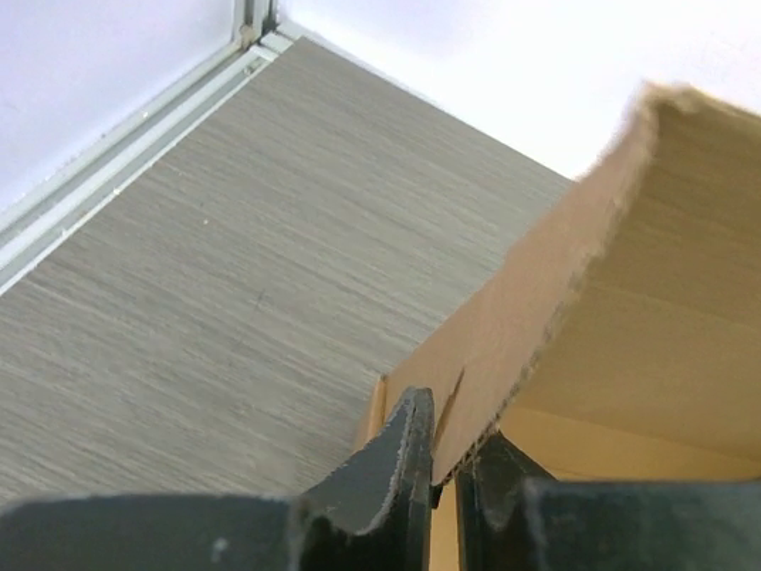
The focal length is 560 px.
**Question:** What lateral offset separates the box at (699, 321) from the gripper's fingertips?
**Answer:** Right by 7.3 centimeters.

**Question:** Quick check: fingertips to the box, along the approach axis, how far?
**Answer:** Approx. 2.4 centimeters.

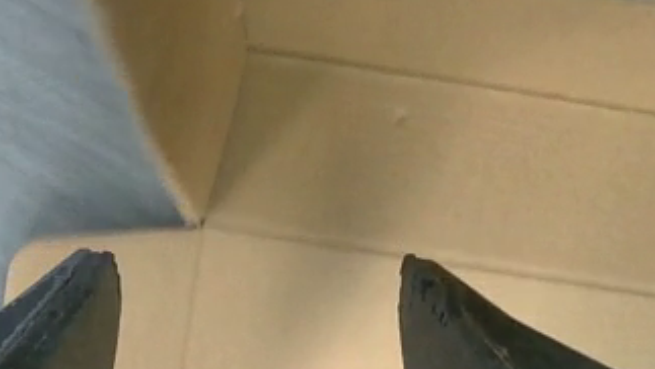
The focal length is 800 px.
**Question:** What lateral offset separates the box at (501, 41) from the gripper's fingertips?
**Answer:** Right by 7.9 centimeters.

**Question:** Quick check: fingertips to the box, along the approach axis, how far?
**Answer:** Approx. 12.0 centimeters.

